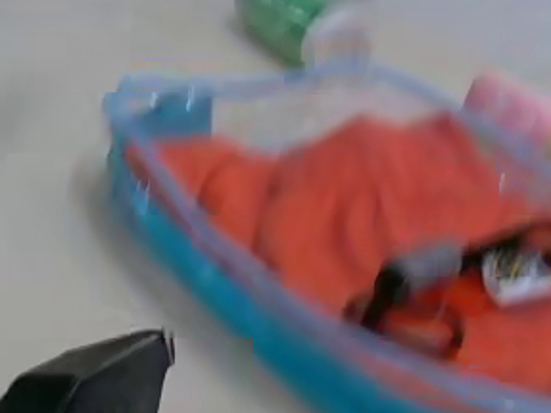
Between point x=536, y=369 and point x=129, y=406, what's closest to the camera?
Point x=129, y=406.
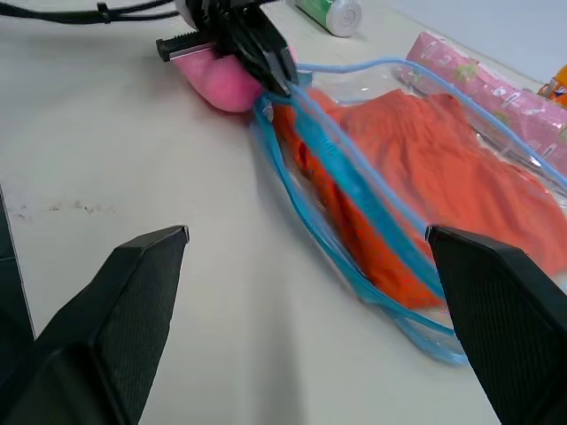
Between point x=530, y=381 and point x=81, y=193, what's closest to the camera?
Point x=530, y=381.
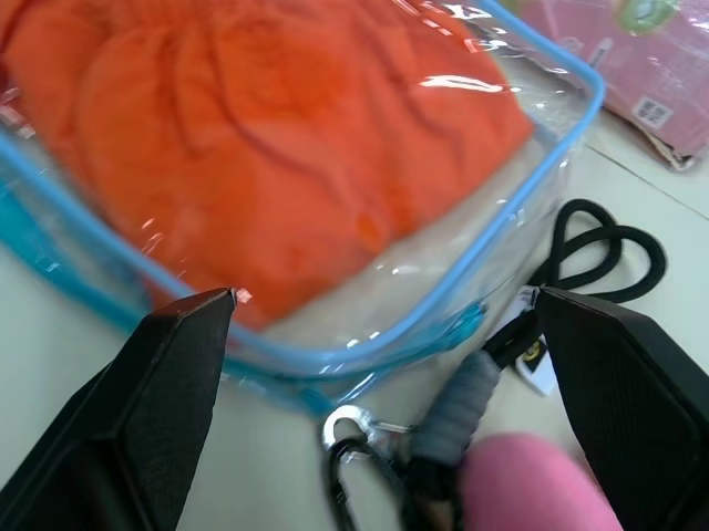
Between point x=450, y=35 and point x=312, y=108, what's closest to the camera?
Point x=312, y=108.
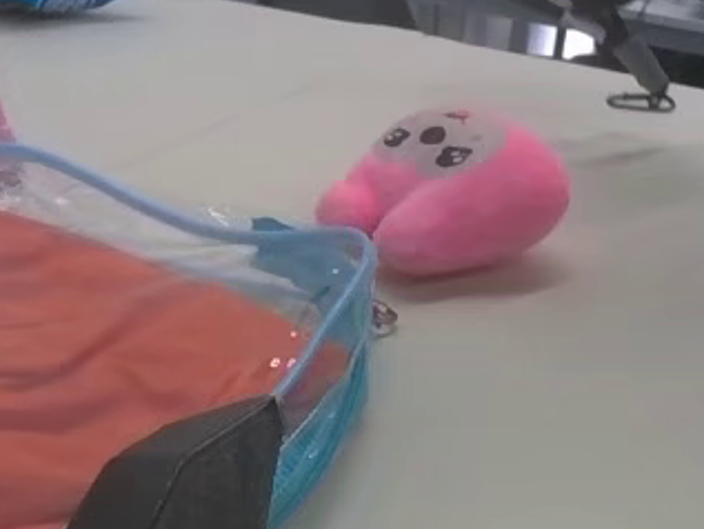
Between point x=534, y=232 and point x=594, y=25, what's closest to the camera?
Point x=534, y=232.
